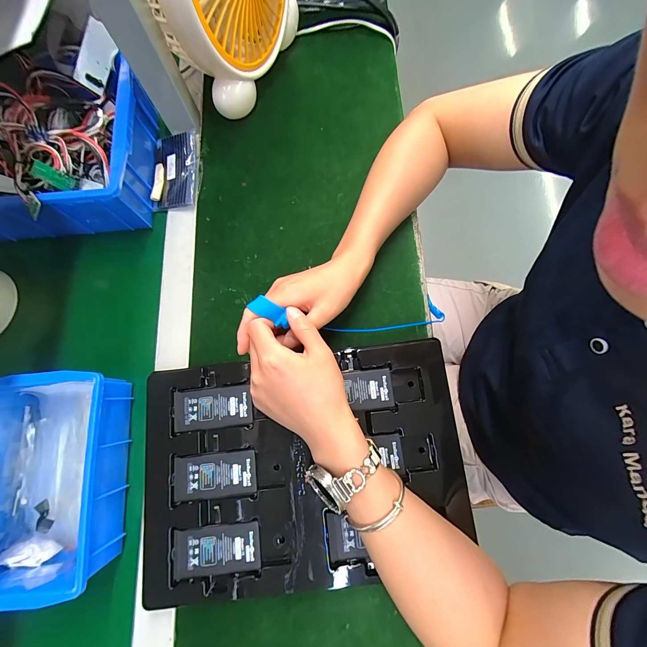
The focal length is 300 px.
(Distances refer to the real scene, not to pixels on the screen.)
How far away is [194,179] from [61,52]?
22.3 cm

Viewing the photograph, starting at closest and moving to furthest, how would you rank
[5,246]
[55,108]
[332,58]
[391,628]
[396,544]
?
1. [396,544]
2. [391,628]
3. [55,108]
4. [5,246]
5. [332,58]

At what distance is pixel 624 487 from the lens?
0.194m

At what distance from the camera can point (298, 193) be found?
41.9cm

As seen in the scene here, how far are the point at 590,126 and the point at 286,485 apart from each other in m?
0.415

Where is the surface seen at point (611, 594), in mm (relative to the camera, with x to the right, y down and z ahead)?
(185, 174, 192)

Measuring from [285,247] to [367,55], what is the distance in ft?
1.132

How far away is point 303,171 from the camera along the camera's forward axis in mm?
426

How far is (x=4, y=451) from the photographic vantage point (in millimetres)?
330

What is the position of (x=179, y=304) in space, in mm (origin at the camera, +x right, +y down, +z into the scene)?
(-185, -24, 384)

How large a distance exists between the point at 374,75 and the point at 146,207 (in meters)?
0.394

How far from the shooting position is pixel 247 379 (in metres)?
0.337

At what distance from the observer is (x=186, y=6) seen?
0.316 m

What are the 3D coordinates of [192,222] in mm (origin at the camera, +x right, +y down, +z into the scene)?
(-178, -138, 406)

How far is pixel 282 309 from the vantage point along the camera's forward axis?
11.57 inches

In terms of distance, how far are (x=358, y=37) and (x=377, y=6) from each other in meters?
0.059

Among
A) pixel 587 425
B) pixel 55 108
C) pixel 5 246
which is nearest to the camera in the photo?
pixel 587 425

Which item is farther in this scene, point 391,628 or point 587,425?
point 391,628

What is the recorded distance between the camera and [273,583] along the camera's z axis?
29.3 centimetres

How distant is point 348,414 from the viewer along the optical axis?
0.872 feet

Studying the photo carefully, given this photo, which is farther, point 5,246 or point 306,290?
point 5,246

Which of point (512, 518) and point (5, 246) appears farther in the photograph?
point (512, 518)

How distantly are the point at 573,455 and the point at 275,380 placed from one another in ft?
0.825
